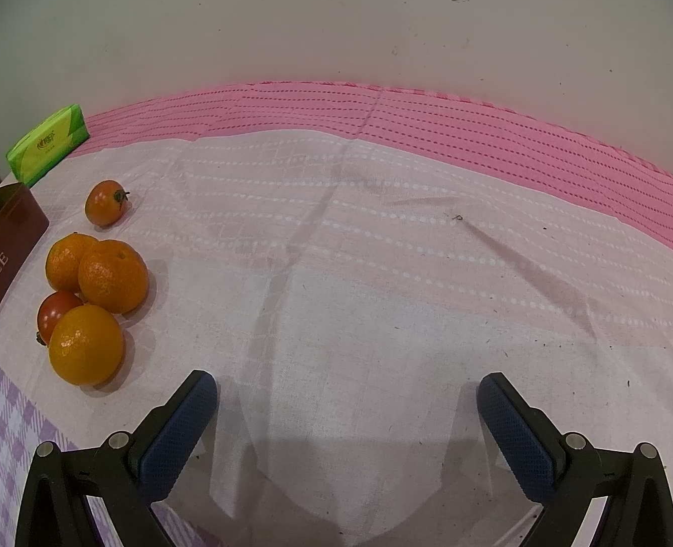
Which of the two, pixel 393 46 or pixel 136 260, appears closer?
pixel 136 260

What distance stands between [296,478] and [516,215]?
0.604ft

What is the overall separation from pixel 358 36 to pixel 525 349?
0.33m

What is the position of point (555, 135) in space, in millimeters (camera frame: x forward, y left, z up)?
(247, -232, 150)

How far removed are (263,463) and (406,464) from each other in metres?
0.05

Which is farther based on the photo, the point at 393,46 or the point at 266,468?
the point at 393,46

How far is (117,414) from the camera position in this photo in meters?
0.10

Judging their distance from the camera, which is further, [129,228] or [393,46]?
[393,46]

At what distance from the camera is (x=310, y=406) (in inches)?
4.11

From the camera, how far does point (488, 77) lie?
260 mm

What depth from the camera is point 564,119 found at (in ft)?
0.85

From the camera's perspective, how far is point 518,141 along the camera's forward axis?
0.23 metres

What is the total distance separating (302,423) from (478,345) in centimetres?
7.7

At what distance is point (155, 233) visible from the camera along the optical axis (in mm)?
167

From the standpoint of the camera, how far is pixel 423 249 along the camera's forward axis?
0.15 m

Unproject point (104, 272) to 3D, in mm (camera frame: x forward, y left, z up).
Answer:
(113, 106, 1)

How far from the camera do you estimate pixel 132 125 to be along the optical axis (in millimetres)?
303

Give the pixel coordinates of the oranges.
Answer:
[86, 344]
